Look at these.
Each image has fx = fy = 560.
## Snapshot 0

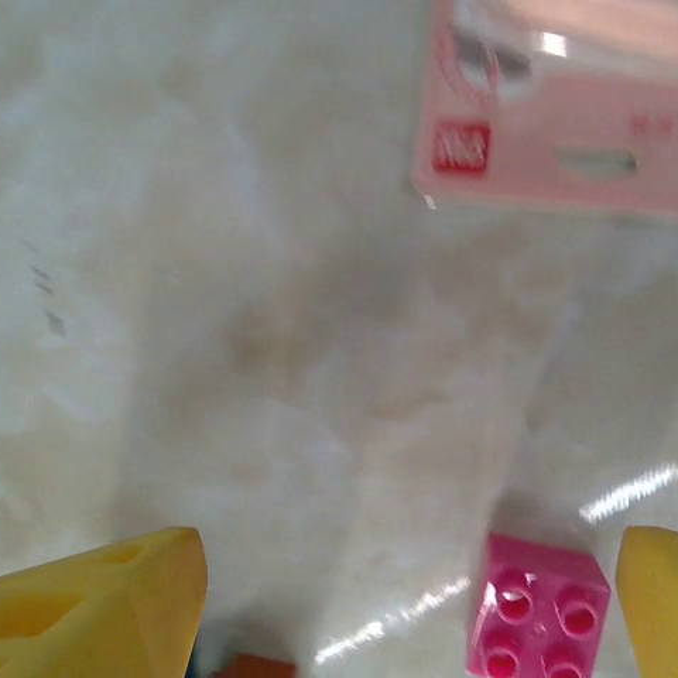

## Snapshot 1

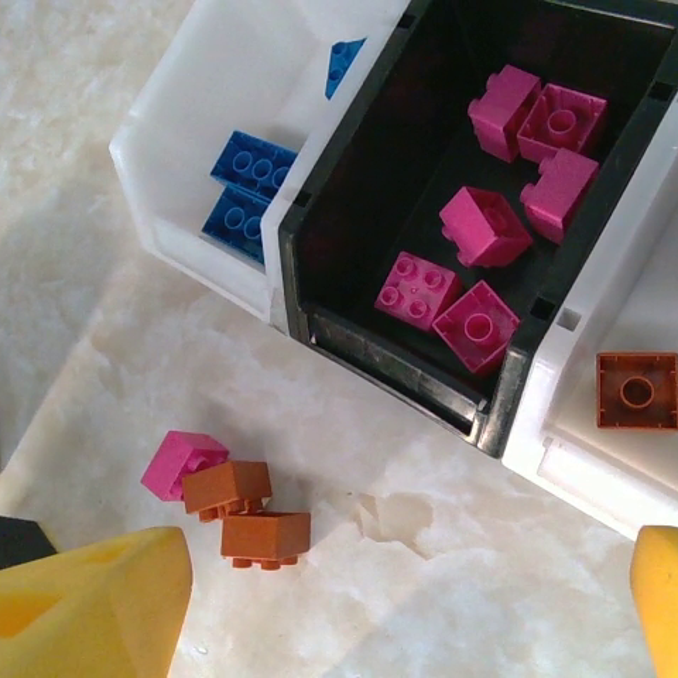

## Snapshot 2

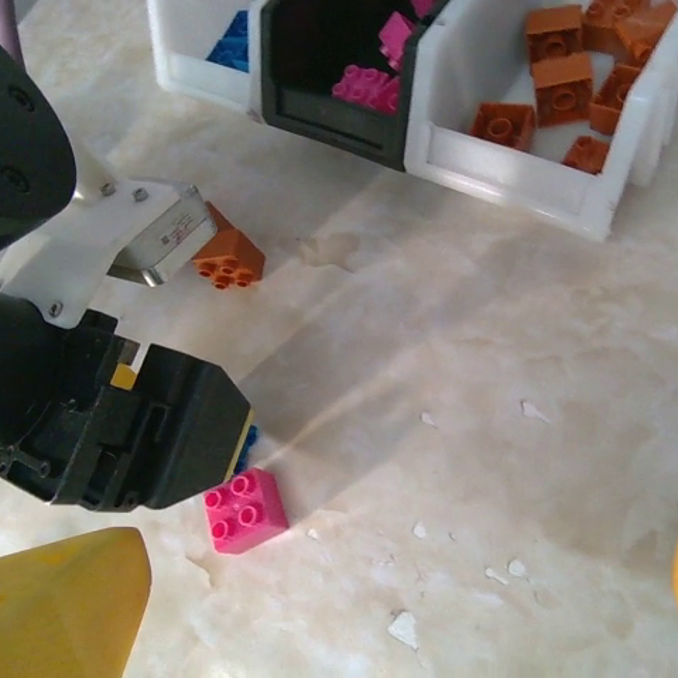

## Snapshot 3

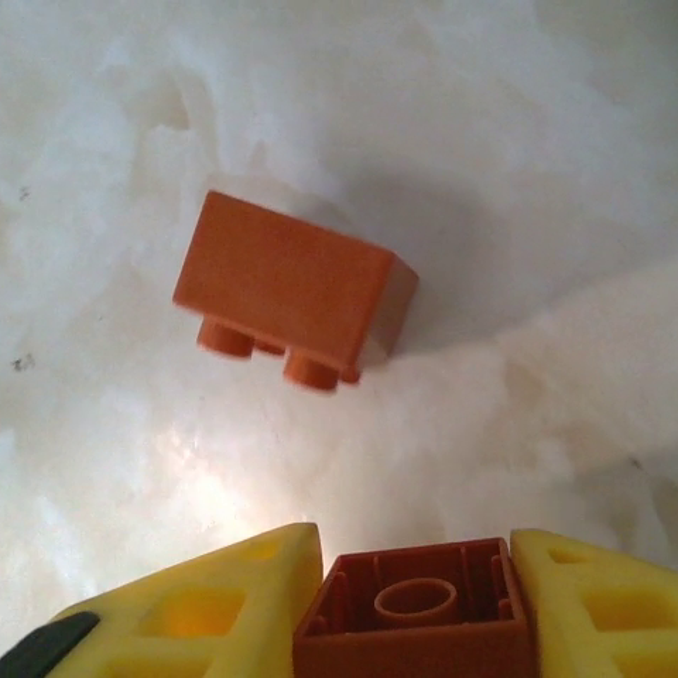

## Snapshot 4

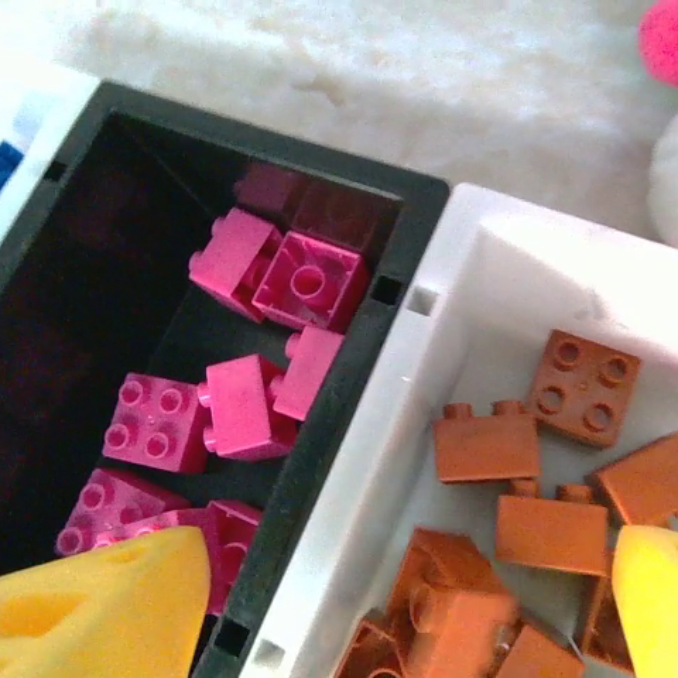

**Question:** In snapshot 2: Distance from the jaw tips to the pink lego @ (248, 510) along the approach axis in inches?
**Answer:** 5.5

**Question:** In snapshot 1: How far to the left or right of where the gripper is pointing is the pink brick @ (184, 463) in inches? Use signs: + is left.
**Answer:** 4.5

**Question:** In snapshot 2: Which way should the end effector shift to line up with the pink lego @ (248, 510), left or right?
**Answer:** left

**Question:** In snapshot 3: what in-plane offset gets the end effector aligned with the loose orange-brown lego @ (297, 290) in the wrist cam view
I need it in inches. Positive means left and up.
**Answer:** 0.7, 1.7

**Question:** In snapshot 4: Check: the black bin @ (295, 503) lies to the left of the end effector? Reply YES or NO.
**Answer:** YES.

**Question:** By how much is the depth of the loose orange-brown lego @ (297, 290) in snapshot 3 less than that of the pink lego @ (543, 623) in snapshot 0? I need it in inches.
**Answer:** 2.3

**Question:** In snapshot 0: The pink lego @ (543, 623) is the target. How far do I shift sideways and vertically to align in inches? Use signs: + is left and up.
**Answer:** -1.3, -2.1

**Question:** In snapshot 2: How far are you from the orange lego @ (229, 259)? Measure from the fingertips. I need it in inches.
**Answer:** 10.8

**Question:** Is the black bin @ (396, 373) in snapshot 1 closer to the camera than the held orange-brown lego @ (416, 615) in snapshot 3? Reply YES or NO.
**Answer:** NO.

